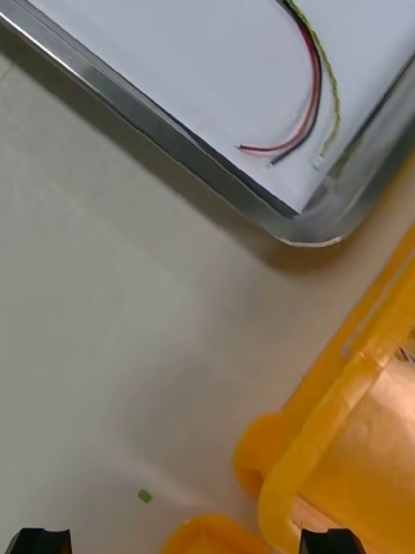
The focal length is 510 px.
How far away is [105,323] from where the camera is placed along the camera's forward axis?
0.266 metres

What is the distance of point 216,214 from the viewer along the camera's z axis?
0.281 m

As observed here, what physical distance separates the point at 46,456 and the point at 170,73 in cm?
21.4

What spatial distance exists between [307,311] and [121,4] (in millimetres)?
195

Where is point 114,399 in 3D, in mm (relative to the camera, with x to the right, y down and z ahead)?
(-49, 65, 266)

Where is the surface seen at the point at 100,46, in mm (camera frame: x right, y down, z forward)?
(-56, -121, 268)

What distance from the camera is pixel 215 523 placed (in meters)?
0.273

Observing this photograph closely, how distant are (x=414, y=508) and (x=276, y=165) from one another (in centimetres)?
22.1

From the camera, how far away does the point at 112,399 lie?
0.266 meters

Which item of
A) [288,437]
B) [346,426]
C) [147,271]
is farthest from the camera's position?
[346,426]

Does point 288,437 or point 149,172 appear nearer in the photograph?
point 288,437

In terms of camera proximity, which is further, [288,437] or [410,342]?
[410,342]

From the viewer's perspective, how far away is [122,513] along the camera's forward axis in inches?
10.53

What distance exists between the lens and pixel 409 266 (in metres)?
0.240

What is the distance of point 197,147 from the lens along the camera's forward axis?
278 millimetres

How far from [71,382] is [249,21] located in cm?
22.0

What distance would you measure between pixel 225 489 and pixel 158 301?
0.113 metres

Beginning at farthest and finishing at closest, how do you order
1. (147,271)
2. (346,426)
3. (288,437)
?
(346,426) → (147,271) → (288,437)

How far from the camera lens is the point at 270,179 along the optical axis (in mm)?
288

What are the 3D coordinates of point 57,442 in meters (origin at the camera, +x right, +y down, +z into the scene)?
(-0.079, 0.087, 0.259)

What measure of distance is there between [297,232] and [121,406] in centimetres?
13.7

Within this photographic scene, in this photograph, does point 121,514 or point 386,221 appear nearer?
point 121,514

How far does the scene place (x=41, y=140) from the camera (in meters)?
0.261
